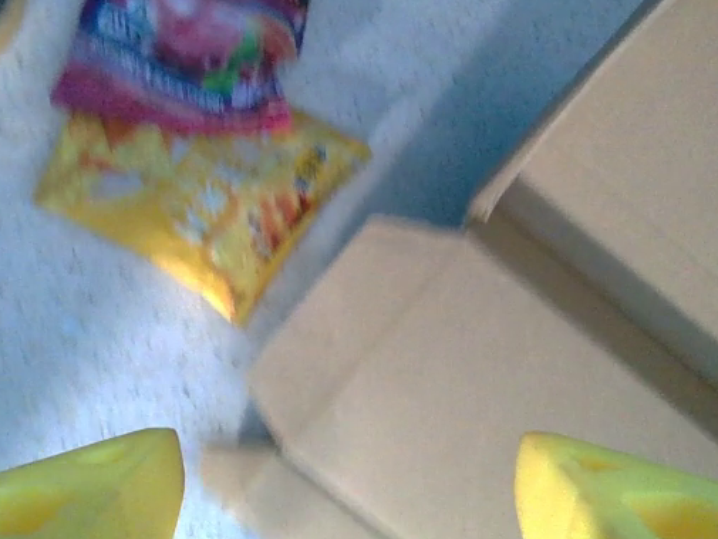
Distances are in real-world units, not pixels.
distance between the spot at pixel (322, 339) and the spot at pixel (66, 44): 8 inches
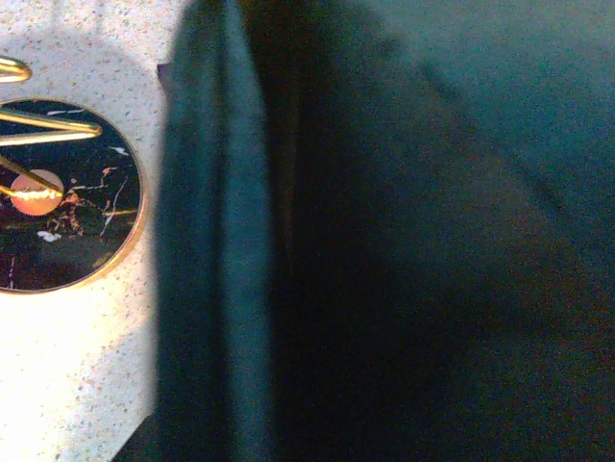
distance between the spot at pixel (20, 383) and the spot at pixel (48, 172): 6 inches
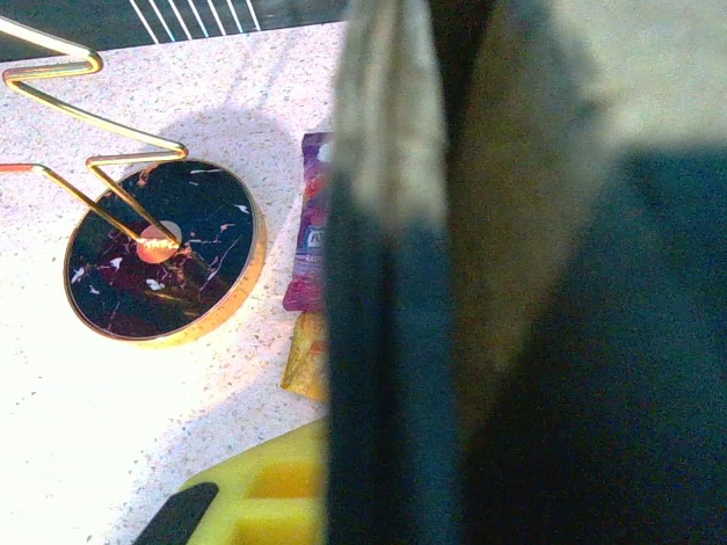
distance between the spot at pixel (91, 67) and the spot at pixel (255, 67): 11 inches
